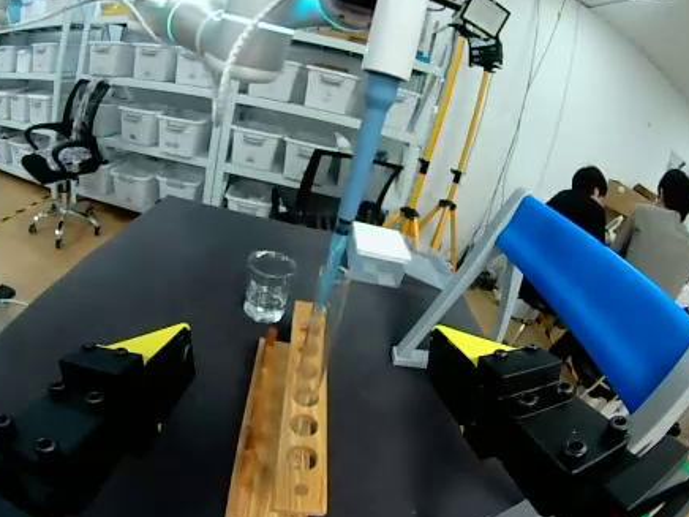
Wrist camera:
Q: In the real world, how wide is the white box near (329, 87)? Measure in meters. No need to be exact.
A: My estimate is 0.25 meters.
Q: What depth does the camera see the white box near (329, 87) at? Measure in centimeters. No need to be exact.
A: Roughly 174 centimeters.
